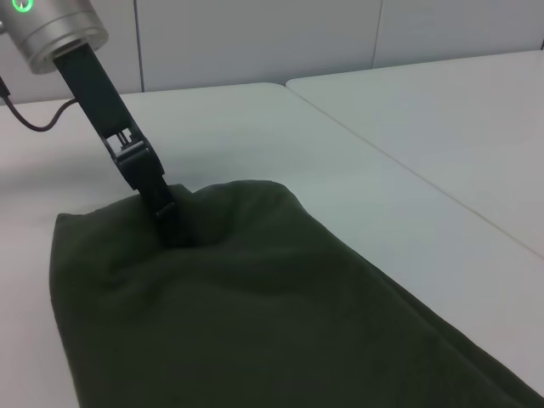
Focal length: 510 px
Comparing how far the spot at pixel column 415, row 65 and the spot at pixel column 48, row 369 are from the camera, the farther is the spot at pixel column 415, row 65.
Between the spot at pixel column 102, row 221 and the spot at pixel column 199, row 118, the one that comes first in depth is the spot at pixel column 102, row 221.
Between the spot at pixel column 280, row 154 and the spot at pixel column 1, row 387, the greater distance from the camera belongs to the spot at pixel column 280, row 154.
